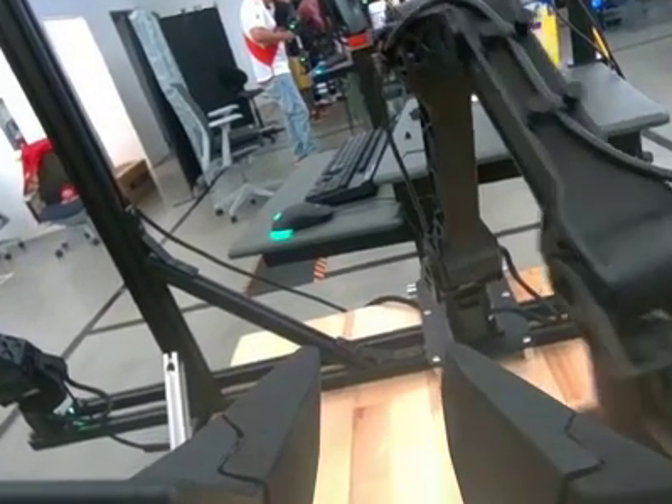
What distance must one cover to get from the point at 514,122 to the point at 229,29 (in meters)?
5.231

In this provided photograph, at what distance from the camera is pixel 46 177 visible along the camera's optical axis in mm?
4879

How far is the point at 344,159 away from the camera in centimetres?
127.7

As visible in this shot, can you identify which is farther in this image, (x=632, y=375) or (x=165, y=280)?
(x=165, y=280)

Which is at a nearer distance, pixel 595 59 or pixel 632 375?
pixel 632 375

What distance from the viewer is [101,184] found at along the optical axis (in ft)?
1.952

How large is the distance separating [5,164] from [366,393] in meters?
5.400

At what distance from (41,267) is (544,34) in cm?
481.4

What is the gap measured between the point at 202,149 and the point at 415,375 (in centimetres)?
415.4

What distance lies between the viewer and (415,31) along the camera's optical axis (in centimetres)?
40.3

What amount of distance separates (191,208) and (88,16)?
190.2 centimetres

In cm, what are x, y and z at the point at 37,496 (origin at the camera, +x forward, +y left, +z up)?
(3.4, 1.9, -1.5)

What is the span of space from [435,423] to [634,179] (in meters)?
0.376

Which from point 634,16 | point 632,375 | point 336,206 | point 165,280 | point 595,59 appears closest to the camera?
point 632,375

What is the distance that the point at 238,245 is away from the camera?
106.9cm

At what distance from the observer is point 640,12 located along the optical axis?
5.632 meters

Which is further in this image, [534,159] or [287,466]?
[534,159]

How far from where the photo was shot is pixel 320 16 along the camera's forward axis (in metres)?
3.853

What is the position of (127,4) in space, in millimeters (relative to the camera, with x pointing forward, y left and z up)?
(4851, 1834, 2171)

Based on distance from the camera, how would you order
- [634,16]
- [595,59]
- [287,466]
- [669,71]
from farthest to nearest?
[634,16], [669,71], [595,59], [287,466]

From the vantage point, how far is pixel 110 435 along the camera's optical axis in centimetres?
75.6

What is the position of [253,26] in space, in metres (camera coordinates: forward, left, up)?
(4.111, 0.613, 1.672)

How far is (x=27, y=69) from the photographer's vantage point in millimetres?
546
